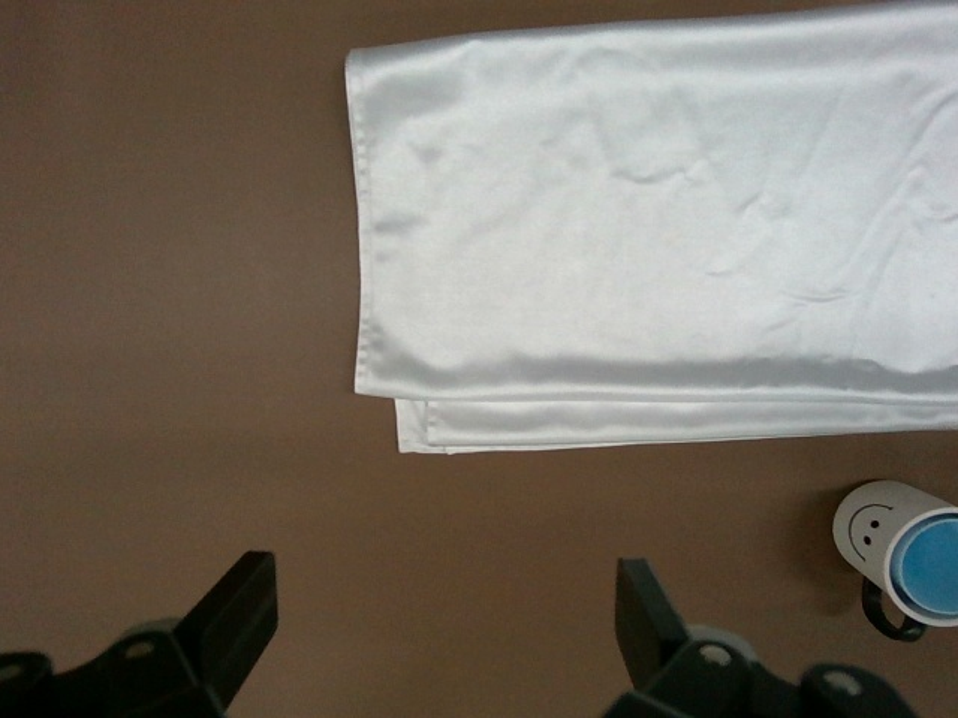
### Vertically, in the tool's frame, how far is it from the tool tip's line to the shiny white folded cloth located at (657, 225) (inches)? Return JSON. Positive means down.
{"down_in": -6.1}

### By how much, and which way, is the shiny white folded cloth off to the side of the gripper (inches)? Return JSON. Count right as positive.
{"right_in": 6.4}

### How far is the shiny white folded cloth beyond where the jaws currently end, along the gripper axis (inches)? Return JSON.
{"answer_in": 14.0}

